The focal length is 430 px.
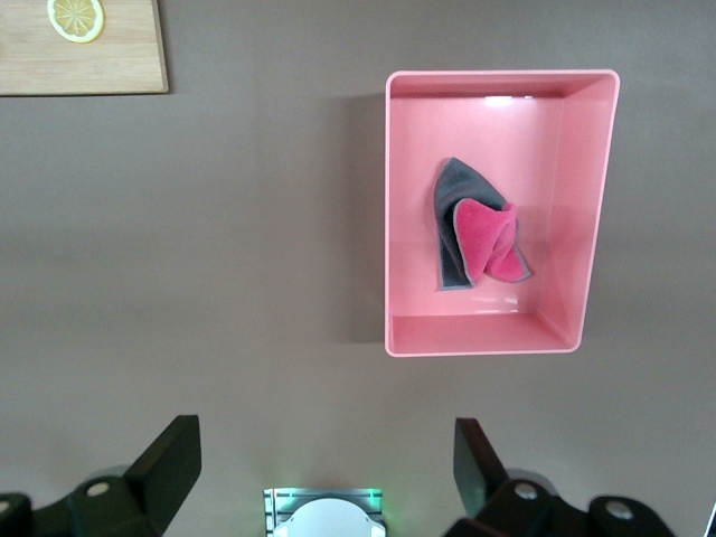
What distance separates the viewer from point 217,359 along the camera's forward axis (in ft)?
2.088

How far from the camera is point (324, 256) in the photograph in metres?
0.594

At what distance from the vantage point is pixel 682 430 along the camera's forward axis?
691mm

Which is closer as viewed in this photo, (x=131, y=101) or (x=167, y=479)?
(x=167, y=479)

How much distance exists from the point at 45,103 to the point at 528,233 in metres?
0.640

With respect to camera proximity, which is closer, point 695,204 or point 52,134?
point 52,134

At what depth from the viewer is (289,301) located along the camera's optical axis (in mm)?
612

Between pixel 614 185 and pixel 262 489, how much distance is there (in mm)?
705

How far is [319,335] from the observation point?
62.8 cm

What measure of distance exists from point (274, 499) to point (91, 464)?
0.981ft

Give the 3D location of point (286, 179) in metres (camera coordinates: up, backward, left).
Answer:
(0.118, -0.562, 0.096)

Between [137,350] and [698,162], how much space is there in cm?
81.8

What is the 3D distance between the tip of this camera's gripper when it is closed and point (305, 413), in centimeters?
53.4

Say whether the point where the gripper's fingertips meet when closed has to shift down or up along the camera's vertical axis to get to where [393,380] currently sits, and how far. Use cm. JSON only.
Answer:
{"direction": "down", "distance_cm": 10.7}

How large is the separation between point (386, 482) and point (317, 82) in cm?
61.7

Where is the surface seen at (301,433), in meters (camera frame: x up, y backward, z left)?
(-0.256, -0.678, 0.093)

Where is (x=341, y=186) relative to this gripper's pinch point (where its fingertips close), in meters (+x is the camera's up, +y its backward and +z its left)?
(0.170, -0.403, 0.014)

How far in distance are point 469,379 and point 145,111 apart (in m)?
0.577

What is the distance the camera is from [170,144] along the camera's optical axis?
545 mm

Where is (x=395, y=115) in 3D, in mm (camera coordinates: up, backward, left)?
(194, -541, -43)

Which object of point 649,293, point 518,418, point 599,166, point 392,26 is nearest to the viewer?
point 599,166

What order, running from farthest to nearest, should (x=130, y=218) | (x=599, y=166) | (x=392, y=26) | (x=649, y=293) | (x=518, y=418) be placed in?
(x=518, y=418) → (x=649, y=293) → (x=130, y=218) → (x=392, y=26) → (x=599, y=166)

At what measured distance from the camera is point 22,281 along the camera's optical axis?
0.594 meters

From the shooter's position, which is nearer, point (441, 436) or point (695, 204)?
point (695, 204)

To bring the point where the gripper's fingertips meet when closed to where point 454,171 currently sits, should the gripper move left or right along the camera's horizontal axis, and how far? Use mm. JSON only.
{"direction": "right", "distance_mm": 130}

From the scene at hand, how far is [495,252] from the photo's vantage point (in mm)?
555

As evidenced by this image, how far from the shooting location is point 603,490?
2.381ft
